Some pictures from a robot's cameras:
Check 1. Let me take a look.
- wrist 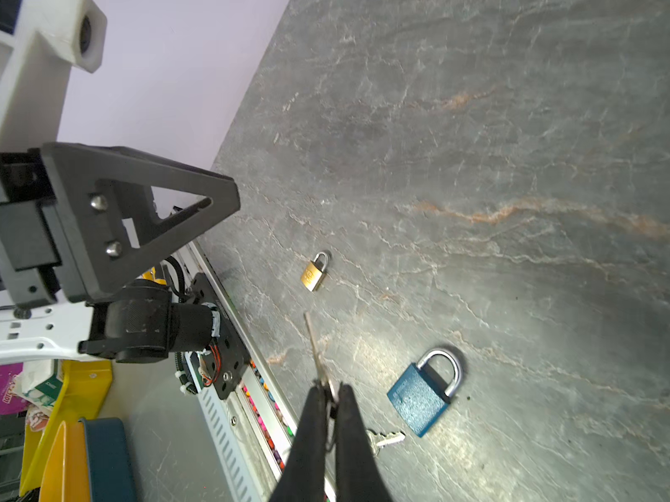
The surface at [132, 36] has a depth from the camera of 16.9 inches.
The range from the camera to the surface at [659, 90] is 7.2 inches.
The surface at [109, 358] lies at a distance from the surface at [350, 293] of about 11.0 inches.
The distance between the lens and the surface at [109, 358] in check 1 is 12.4 inches.
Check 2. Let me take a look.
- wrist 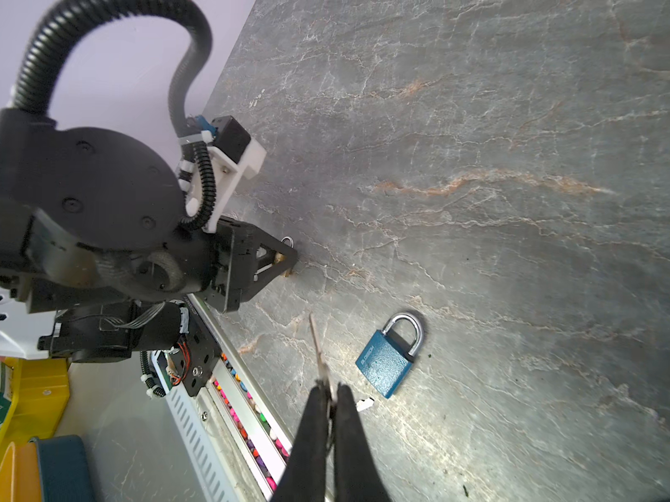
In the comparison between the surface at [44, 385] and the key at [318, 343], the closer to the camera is the key at [318, 343].
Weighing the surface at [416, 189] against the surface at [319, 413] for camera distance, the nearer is the surface at [319, 413].
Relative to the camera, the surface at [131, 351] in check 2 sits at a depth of 13.2 inches.
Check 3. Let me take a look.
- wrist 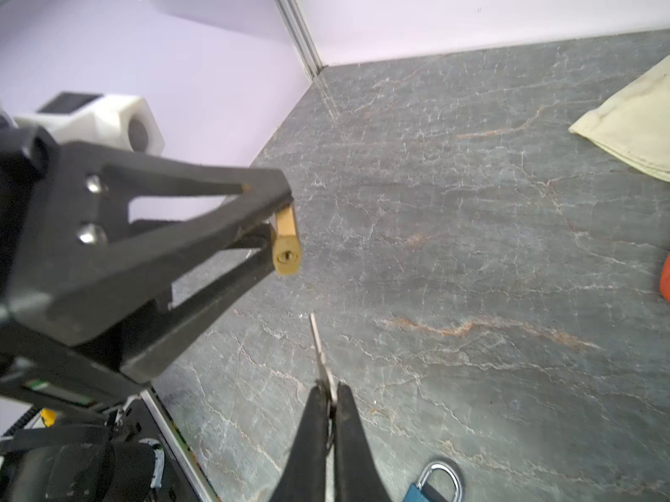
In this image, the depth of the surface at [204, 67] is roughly 21.1 inches.
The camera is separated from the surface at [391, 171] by 16.9 inches.
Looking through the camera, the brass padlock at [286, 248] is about 4.3 inches away.
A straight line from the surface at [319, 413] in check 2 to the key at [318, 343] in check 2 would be 8.3 inches long.
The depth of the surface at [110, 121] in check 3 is 5.4 inches.
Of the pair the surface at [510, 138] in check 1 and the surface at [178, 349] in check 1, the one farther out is the surface at [178, 349] in check 1.
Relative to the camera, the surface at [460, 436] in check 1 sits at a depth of 8.5 inches.
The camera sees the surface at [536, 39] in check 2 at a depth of 9.1 inches.
